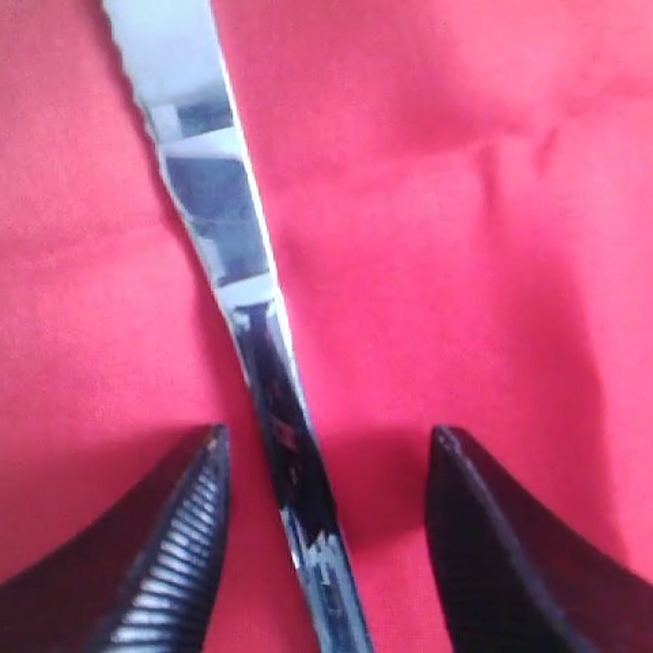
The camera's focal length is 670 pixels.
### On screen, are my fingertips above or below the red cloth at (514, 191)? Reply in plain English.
In the camera image, the fingertips are below the red cloth at (514, 191).

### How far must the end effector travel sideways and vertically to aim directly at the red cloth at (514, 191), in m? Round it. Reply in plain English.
Aligning the claw with the red cloth in the gripper frame takes 0.03 m right and 0.05 m up.

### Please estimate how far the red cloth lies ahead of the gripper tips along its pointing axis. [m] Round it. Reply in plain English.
Ignoring sideways offset, the red cloth is ahead of the fingertips along the tool axis by 0.02 m.

